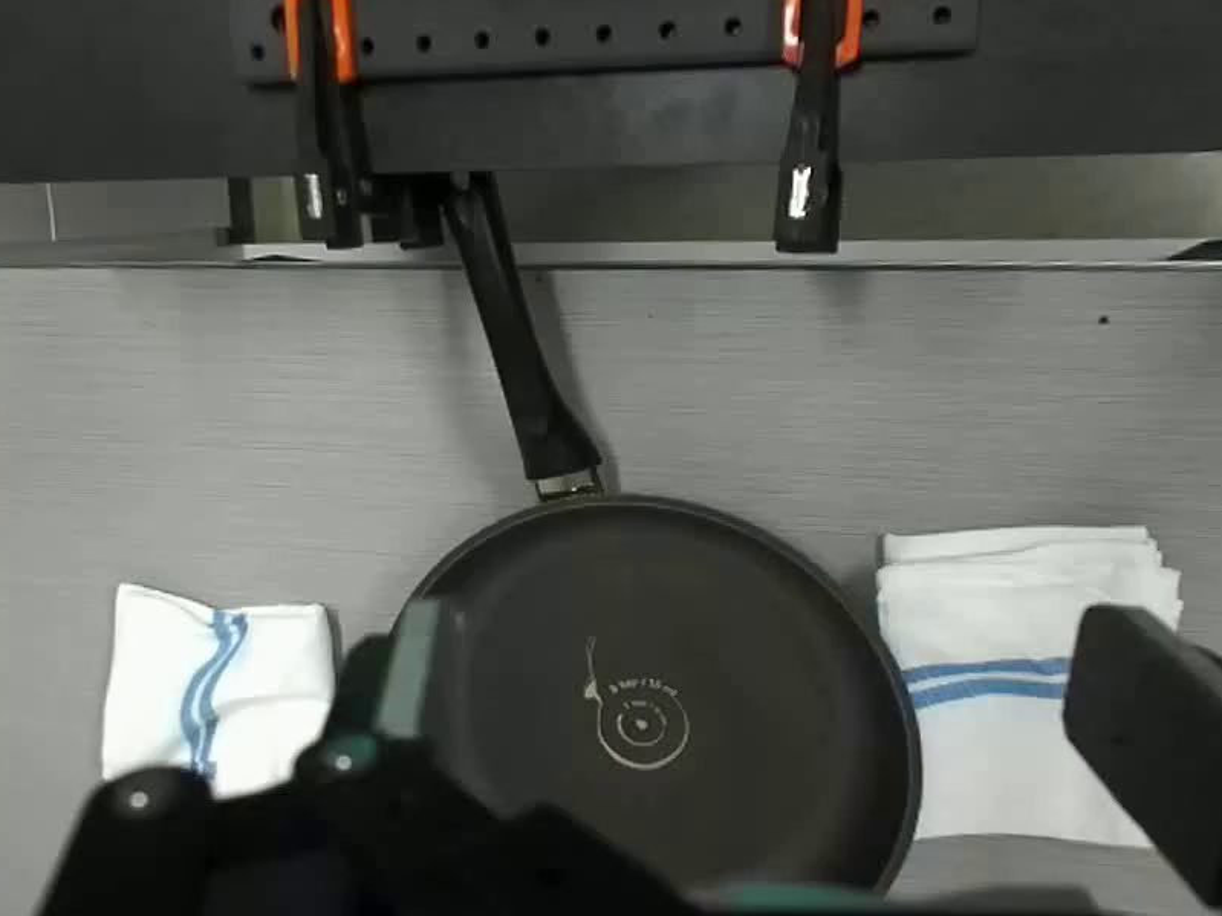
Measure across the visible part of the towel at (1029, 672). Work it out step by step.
True size ≈ 17.6 cm
Endpoints: (1029, 528), (1029, 834)
Size in pixels = 834 − 528 = 306 px
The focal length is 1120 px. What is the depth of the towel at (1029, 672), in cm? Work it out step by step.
Depth = focal length × true size ÷ size in pixels = 1120 × 17.6 ÷ 306 = 64.4 cm
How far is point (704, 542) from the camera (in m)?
0.63
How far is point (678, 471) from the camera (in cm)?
65.0
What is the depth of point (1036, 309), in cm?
58.4
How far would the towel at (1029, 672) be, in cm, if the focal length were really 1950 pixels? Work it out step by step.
Depth = focal length × true size ÷ size in pixels = 1950 × 17.6 ÷ 306 = 112.2 cm
